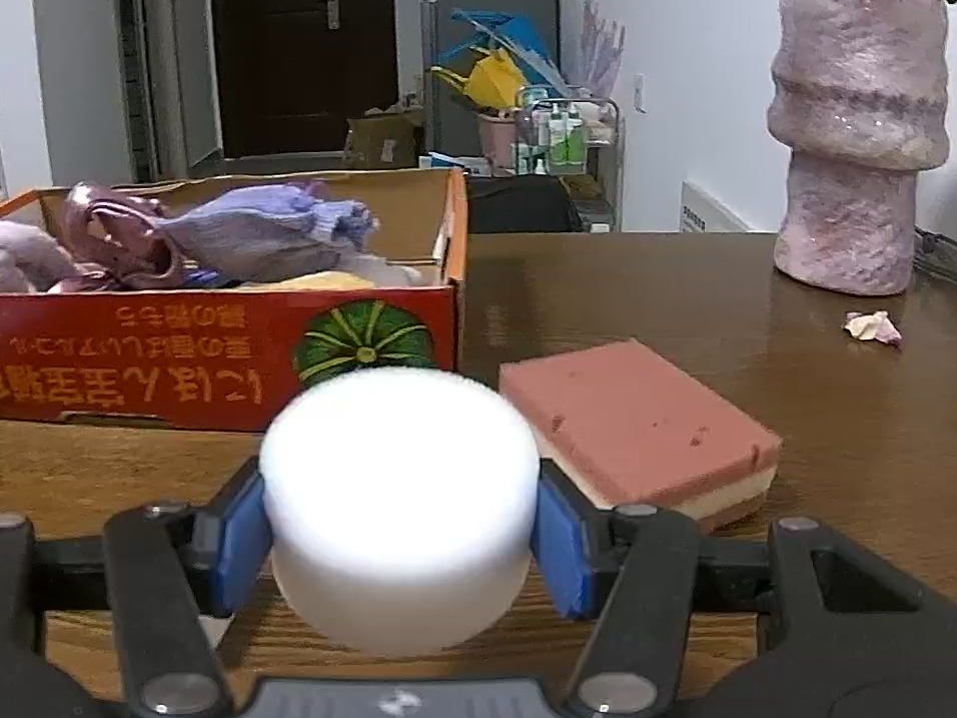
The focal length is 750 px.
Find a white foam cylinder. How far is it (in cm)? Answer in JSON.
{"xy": [398, 494], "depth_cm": 12.1}
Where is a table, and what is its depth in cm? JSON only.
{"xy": [935, 478], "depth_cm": 25.5}
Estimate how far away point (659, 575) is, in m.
0.079
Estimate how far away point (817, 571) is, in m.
0.079
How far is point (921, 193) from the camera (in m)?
0.610
